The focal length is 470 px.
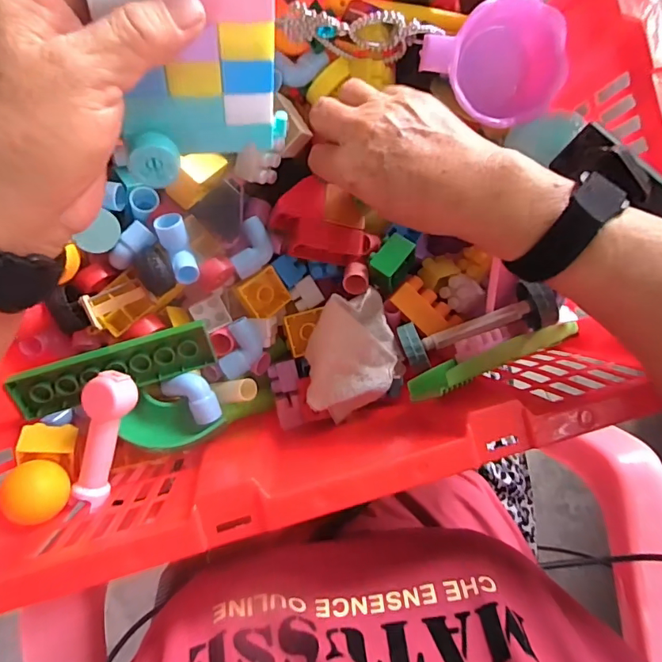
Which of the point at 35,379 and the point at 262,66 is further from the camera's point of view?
the point at 35,379

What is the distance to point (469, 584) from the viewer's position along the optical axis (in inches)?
10.74

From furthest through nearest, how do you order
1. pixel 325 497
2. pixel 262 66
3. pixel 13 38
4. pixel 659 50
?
pixel 659 50, pixel 325 497, pixel 262 66, pixel 13 38

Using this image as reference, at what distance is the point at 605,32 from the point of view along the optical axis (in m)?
0.292

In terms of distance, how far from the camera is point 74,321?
30.6 cm

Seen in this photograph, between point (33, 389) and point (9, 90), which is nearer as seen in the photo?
point (9, 90)

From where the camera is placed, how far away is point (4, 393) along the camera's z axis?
29.5cm

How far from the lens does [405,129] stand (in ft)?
0.869

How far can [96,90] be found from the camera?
0.171m

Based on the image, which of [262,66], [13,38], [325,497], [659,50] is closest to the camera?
[13,38]

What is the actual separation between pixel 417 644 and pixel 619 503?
0.265 meters

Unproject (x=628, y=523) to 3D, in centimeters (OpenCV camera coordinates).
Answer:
(25.7, 16.6, 40.9)

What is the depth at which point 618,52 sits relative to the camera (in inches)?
11.47

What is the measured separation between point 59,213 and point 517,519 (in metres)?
0.475

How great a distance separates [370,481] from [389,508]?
16.3cm

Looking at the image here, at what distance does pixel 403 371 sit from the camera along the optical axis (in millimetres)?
346

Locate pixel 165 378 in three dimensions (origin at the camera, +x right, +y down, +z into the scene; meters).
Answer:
(-0.114, 0.033, 0.325)

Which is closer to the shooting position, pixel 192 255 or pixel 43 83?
pixel 43 83

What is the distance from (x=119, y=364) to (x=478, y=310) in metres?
0.265

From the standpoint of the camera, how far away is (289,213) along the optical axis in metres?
0.329

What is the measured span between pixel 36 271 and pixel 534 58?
319 millimetres

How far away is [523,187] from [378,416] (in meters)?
0.181

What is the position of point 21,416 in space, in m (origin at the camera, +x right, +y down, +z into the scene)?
(-0.199, 0.055, 0.303)
